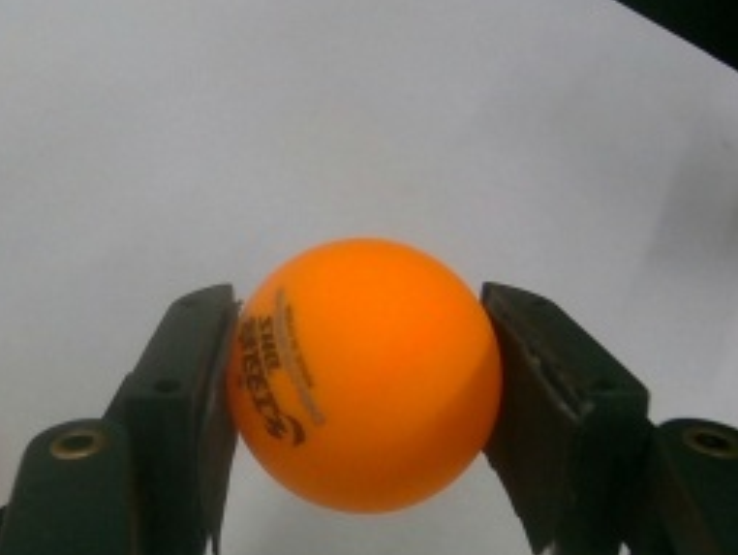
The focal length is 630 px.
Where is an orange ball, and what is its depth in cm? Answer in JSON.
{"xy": [367, 358], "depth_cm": 7.1}
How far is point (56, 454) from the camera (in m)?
0.066
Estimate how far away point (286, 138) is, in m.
0.261
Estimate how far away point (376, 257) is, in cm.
7.9
